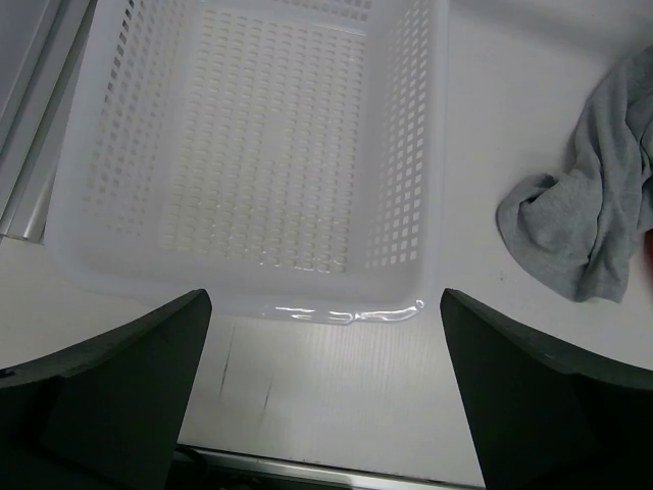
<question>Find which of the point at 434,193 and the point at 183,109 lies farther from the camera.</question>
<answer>point at 183,109</answer>
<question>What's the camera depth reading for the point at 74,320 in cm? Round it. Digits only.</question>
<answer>34</answer>
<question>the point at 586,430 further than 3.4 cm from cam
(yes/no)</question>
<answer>Yes</answer>
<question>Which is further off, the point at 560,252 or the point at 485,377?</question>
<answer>point at 560,252</answer>
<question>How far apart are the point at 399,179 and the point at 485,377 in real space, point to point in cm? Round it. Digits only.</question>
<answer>25</answer>
